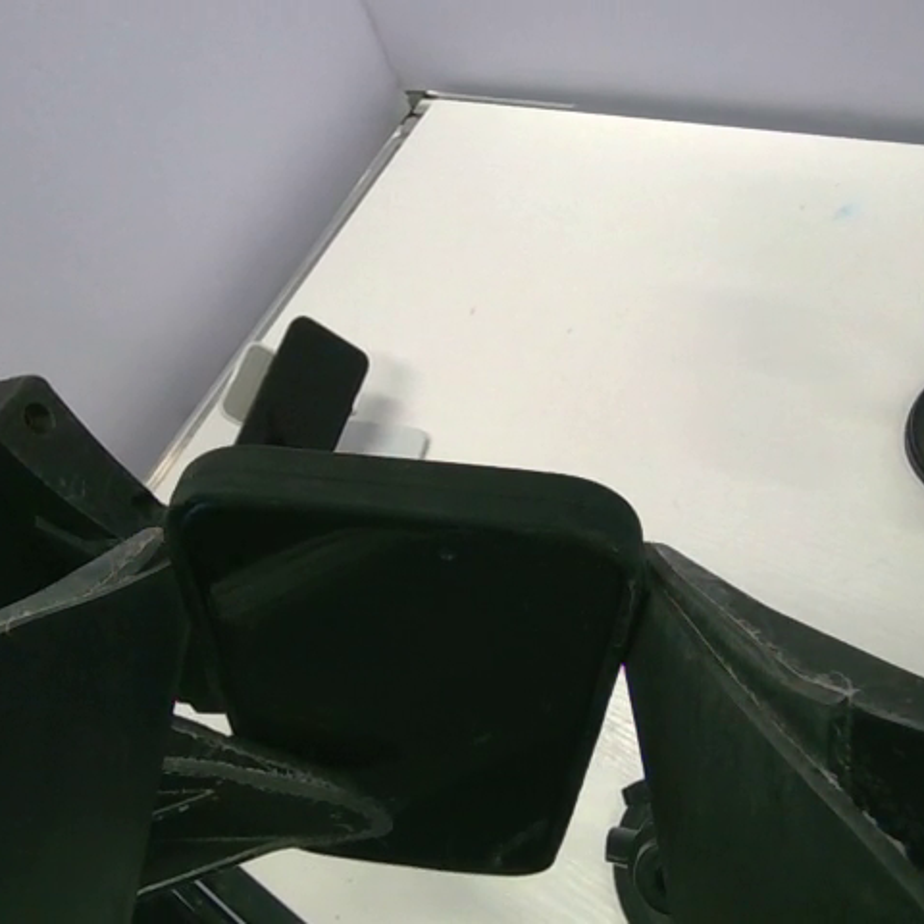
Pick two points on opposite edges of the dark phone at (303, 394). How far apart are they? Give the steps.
Physical size ≈ 7.0 cm
Edges: (265, 377), (349, 415)
Size in the image = √((349 − 265)² + (415 − 377)²) = 92 px
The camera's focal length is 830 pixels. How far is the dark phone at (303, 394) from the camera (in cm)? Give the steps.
Depth = focal length × physical size / size in the image = 830 × 7.0 / 92 = 63.2 cm
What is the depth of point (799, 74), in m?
0.653
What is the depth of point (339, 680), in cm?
13.7
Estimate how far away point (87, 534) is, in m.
0.191
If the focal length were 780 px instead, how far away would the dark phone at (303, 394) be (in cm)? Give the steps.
Depth = focal length × physical size / size in the image = 780 × 7.0 / 92 = 59.3 cm
